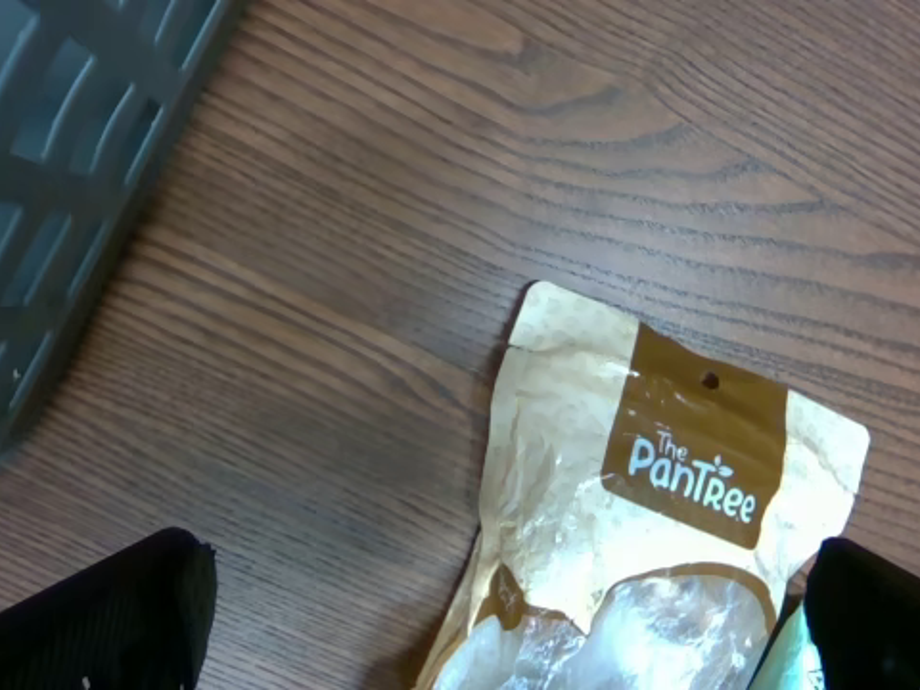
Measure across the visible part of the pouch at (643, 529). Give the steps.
True size ≈ 12.6 cm
Opposite edges: (481, 486), (797, 571)
Apparent size = √((797 - 481)² + (571 - 486)²) = 327 px
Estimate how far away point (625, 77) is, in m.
0.233
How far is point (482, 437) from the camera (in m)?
0.239
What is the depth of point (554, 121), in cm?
23.2
